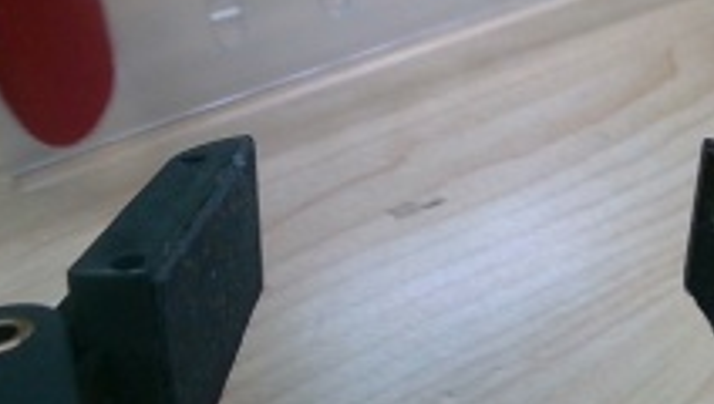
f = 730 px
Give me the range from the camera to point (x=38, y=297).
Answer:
Close to 8.1 inches.
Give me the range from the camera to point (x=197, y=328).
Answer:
Close to 3.1 inches.
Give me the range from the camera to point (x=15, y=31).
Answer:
Close to 5.5 inches.
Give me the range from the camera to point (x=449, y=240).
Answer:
Close to 8.9 inches.
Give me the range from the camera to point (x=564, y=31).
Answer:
Close to 11.6 inches.
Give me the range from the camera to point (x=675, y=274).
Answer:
Close to 8.8 inches.
